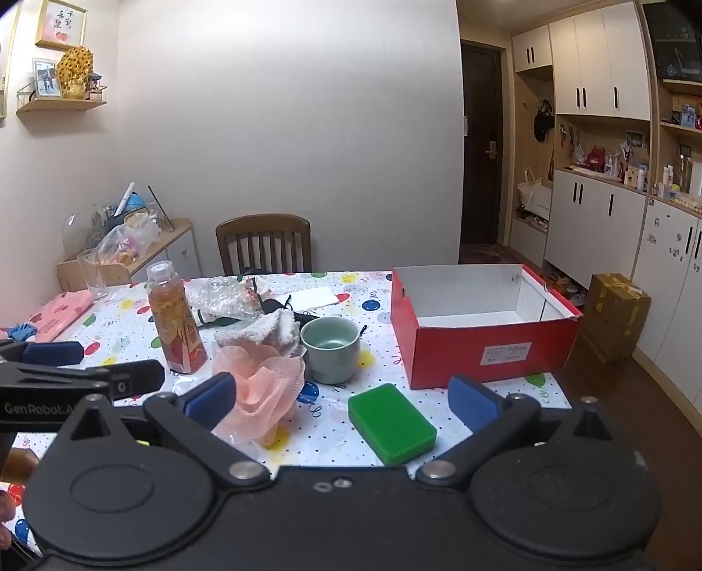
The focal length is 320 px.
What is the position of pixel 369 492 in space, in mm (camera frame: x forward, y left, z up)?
(51, -5, -34)

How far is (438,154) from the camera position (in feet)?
4.45

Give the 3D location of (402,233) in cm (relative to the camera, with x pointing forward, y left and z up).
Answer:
(151.9, -27.6, 31.7)

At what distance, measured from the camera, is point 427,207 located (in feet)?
4.82

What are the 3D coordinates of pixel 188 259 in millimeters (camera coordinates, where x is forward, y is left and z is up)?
(1372, 708, 183)

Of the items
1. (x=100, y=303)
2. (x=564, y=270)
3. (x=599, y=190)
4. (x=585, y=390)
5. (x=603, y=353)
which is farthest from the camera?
(x=564, y=270)

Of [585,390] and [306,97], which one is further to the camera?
[585,390]

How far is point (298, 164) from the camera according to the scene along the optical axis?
134.7cm

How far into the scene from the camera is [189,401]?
0.304ft

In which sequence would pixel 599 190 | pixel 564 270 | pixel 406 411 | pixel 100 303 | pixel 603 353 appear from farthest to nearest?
pixel 564 270, pixel 599 190, pixel 603 353, pixel 100 303, pixel 406 411

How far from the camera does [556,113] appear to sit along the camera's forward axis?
1.90 meters

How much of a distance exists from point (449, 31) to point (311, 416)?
1626 mm

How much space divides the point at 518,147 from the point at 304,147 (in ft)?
8.01

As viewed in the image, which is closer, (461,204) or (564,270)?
(461,204)

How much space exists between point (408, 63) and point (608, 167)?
1.89 meters

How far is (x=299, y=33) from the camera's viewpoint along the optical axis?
3.489 feet

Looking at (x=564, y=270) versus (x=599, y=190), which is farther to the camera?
(x=564, y=270)

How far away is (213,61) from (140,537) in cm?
161.4

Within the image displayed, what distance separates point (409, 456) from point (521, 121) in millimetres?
3334

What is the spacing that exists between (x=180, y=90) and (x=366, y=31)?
873 mm

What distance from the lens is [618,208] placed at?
149.6cm

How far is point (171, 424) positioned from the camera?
69mm

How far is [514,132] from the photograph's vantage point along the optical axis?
8.382ft
